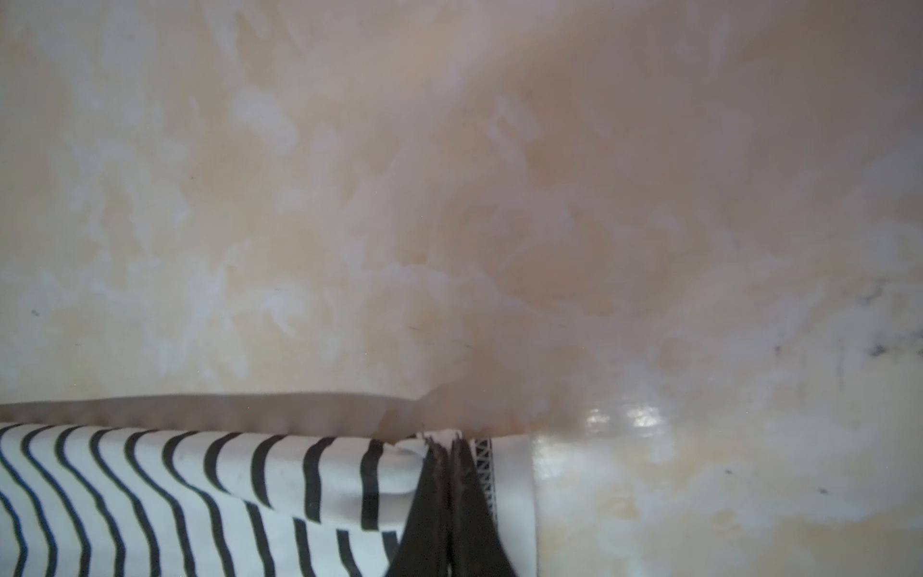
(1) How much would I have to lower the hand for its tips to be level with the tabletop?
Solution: The tips are 0.015 meters up.
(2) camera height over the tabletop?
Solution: The camera is at 0.099 meters.
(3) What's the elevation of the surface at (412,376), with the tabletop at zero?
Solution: It's 0.000 meters up.
